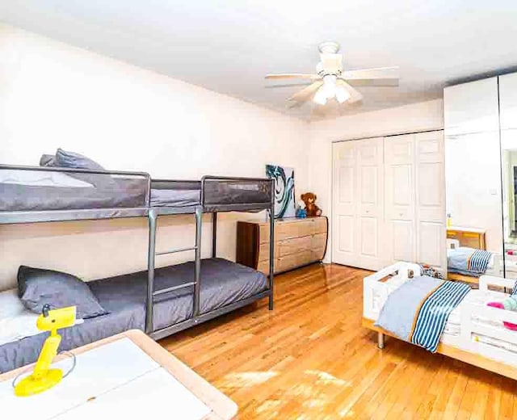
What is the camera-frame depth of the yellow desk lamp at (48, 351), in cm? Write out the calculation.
Opposite edges: (65, 307), (34, 394)
Real span across the view: about 38.1 cm
Span in the image = sqrt((65 - 34)^2 + (394 - 307)^2) = 92 px
Focal length: about 290 px
Distance from the camera = focal length * real span / span in the image = 290 * 38.1 / 92 = 120.1 cm
